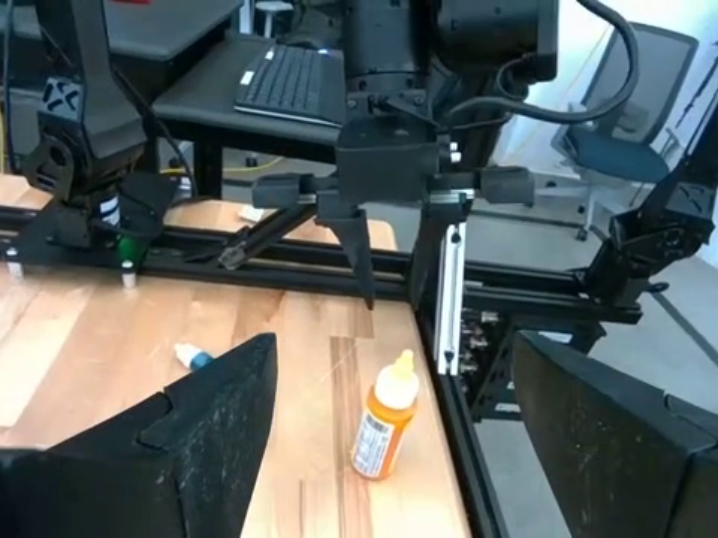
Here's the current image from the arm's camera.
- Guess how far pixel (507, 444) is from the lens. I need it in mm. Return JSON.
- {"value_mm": 1364}
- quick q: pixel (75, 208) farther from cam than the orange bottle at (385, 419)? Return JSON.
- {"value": true}
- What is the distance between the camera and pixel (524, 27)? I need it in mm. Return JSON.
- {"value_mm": 272}
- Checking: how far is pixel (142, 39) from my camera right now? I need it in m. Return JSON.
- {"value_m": 0.753}
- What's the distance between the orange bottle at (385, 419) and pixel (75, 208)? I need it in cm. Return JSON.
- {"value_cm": 36.0}
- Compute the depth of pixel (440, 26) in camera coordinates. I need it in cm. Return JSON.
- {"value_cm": 28.3}
